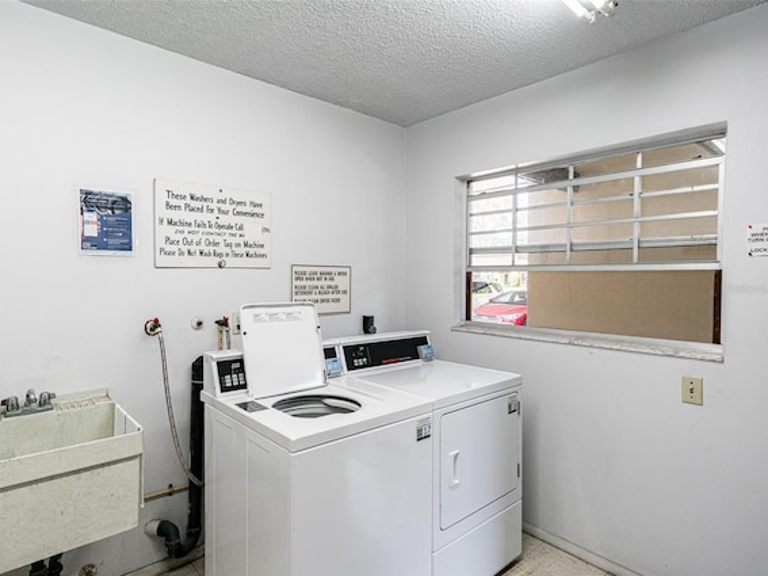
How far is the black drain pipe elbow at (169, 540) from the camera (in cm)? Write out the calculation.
Opposite edges: (144, 529), (197, 545)
Real size ≈ 26.0 cm
Apparent size = sqrt((197 - 144)^2 + (545 - 529)^2) = 55 px
Focal length ≈ 430 px
Distance = focal length * real size / apparent size = 430 * 26.0 / 55 = 203.3 cm
